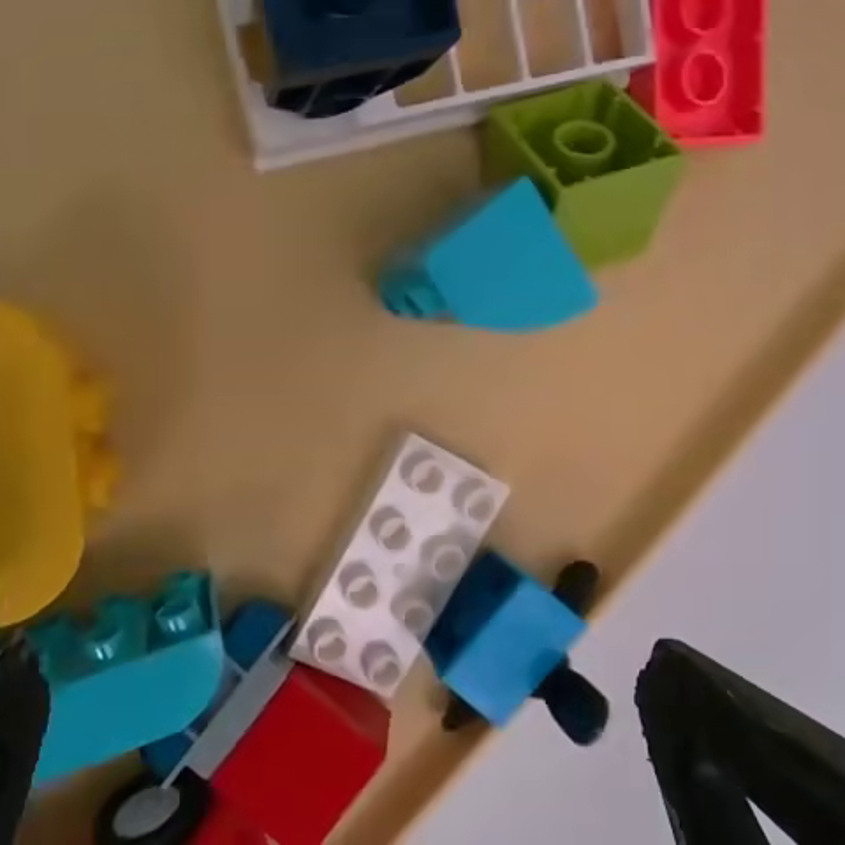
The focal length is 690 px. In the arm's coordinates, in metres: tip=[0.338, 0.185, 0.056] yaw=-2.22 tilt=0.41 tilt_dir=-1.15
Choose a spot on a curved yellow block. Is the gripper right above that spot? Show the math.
Curved yellow block: at (23, 456)
Spot straight below the gripper: (273, 533)
Error right in the image ≈ -0.051 m
Error up in the image ≈ 0.026 m
Image right, in the arm's axes = (cos(yaw), sin(yaw)) = (cos(-2.22), sin(-2.22)) = (-0.605, -0.797)
Image up, in the arm's axes = (-sin(yaw), cos(yaw)) = (0.797, -0.605)
Move = error right × image right + error up × image up = -0.051 × (-0.605, -0.797) + 0.026 × (0.797, -0.605) = (0.052, 0.025) m
New position = tip + move = (0.338, 0.185) + (0.052, 0.025) = (0.390, 0.210) m
Length of the move = √(0.052² + 0.025²) = 0.058 m
Lined up (within 0.02 m)? 0.058 ≥ 0.02, so no
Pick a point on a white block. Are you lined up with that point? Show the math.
White block: at (398, 564)
Spot straight below the gripper: (273, 533)
Error right in the image ≈ 0.030 m
Error up in the image ≈ -0.008 m
Image right, in the arm's axes = (cos(yaw), sin(yaw)) = (cos(-2.22), sin(-2.22)) = (-0.605, -0.797)
Image up, in the arm's axes = (-sin(yaw), cos(yaw)) = (0.797, -0.605)
Move = error right × image right + error up × image up = 0.030 × (-0.605, -0.797) + (-0.008) × (0.797, -0.605) = (-0.025, -0.019) m
New position = tip + move = (0.338, 0.185) + (-0.025, -0.019) = (0.313, 0.166) m
Length of the move = √((-0.025)² + (-0.019)²) = 0.031 m
Lined up (within 0.02 m)? 0.031 ≥ 0.02, so no
